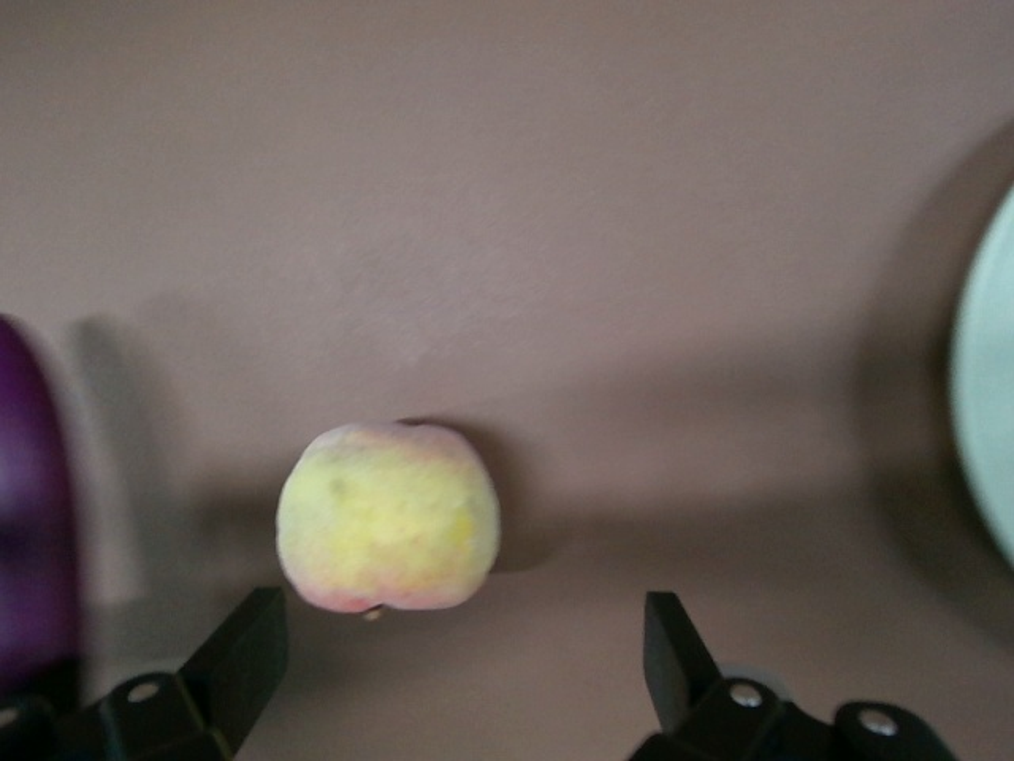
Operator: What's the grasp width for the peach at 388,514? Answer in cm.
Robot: around 7.5 cm
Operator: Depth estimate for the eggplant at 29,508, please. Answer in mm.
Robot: around 203 mm
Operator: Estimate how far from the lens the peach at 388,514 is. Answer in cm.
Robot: around 19.4 cm
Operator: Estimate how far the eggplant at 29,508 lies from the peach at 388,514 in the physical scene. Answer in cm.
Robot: around 12.3 cm
